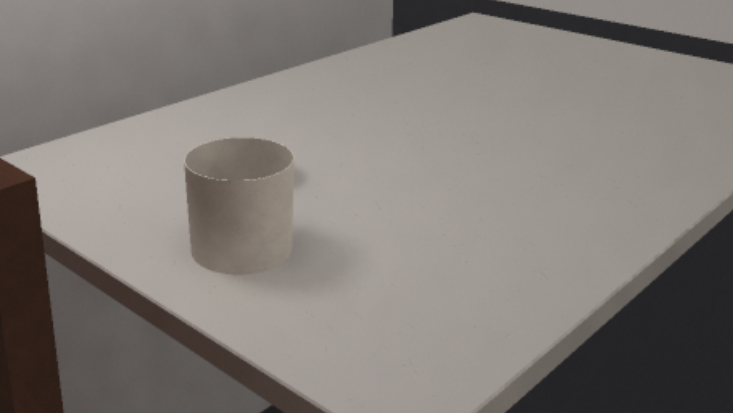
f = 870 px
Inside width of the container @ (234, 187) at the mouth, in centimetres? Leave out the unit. 10.6
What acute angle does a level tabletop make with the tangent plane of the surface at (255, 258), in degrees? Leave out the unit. 88
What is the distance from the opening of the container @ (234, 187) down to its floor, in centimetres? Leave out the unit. 9.8
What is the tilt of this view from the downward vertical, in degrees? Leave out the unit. 63
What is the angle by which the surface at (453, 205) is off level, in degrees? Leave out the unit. 0
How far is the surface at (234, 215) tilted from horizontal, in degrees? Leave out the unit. 89
